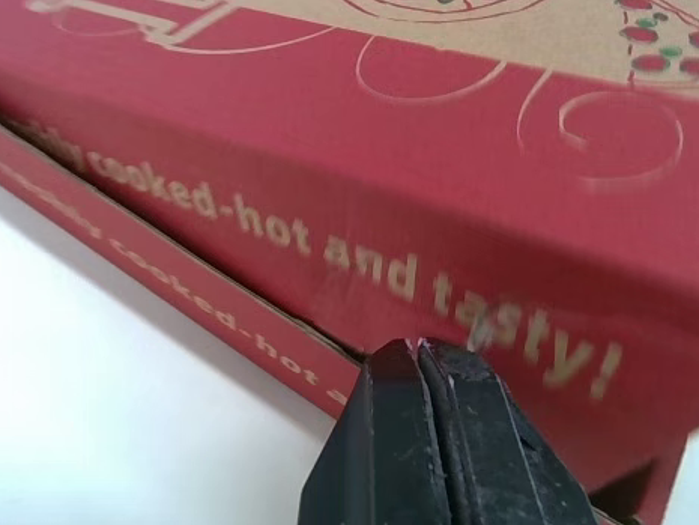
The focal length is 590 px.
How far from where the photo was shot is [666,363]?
0.075 m

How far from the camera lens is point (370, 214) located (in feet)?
0.308

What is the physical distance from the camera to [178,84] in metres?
0.123

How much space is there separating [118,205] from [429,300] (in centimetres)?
8.6

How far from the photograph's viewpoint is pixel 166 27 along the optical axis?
144 millimetres

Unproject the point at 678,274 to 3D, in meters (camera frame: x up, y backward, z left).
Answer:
(-0.001, -0.069, -0.038)

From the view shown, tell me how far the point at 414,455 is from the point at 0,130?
147mm

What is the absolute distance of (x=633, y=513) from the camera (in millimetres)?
106

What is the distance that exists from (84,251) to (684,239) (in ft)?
0.552

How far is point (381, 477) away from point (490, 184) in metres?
0.044

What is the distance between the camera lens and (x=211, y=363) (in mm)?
172

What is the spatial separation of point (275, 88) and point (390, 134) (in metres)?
0.029

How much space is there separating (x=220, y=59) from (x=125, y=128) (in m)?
0.024

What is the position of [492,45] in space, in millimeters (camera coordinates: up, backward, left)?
(41, -117, -27)

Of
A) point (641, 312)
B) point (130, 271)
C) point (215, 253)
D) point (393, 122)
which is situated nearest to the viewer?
point (641, 312)

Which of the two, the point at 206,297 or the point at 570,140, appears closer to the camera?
the point at 570,140

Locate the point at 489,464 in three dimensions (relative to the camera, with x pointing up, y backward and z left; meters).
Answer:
(-0.021, -0.062, -0.015)

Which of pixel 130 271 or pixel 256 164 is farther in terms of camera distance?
pixel 130 271

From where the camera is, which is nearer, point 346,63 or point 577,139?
point 577,139

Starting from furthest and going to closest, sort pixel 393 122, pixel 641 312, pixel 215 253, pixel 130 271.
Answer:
pixel 130 271, pixel 215 253, pixel 393 122, pixel 641 312

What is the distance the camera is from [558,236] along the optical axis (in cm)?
7.6

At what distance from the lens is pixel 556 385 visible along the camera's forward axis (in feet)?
0.297

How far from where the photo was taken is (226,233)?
0.413 feet
